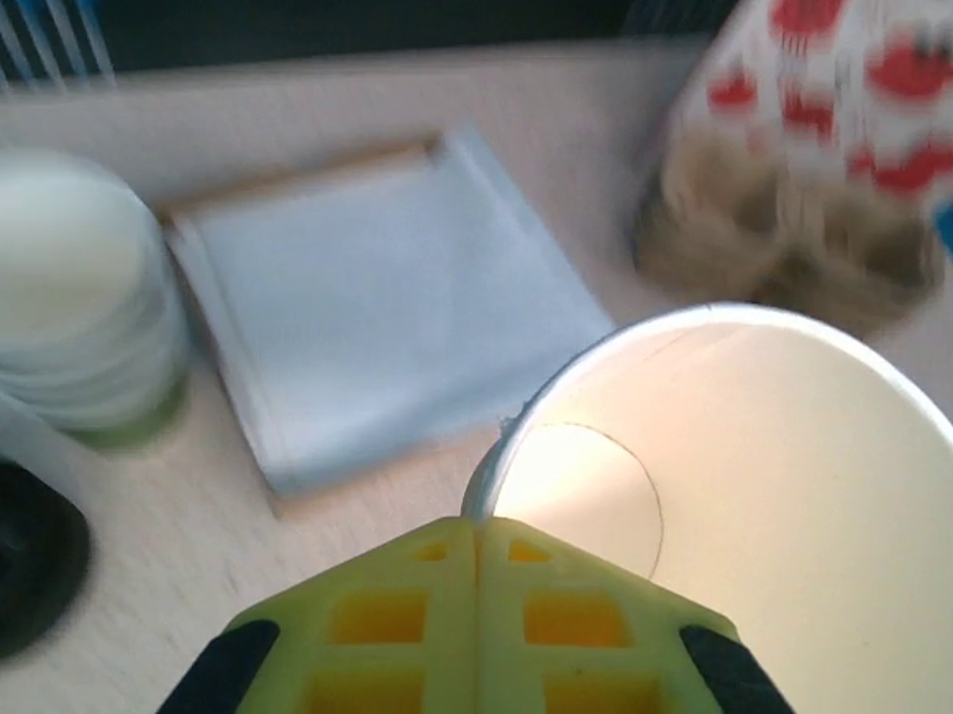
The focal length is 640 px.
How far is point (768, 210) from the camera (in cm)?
47.7
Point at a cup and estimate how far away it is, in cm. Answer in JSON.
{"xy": [765, 468], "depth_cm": 13.5}
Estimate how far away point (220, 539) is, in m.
0.371
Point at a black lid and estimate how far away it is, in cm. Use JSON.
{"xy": [2, 558], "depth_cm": 30.3}
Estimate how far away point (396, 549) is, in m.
0.079
